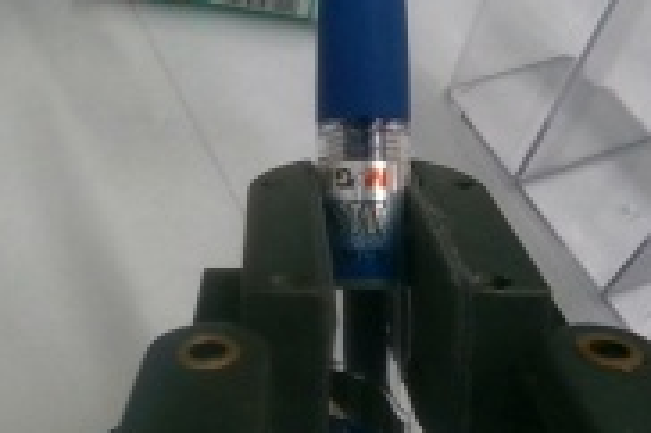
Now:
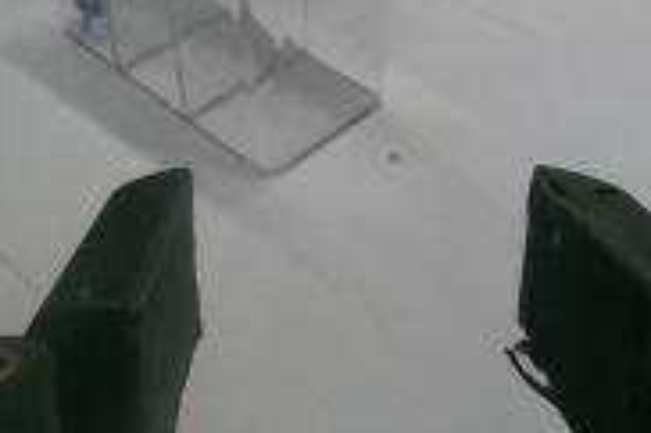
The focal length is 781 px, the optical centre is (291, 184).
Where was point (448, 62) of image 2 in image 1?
out of view
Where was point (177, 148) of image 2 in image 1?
hidden
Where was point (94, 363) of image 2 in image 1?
on the gripper
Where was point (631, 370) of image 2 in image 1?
on the gripper
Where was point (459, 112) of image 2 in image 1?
out of view
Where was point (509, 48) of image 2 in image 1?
out of view
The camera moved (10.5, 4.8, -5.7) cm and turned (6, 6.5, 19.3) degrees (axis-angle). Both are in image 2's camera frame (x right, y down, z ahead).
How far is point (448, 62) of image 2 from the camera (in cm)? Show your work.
In image 1: out of view, so can't triangulate
Depth ≈ 29.7 cm
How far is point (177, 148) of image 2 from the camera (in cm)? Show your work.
In image 1: hidden, so can't triangulate
Depth ≈ 26.7 cm
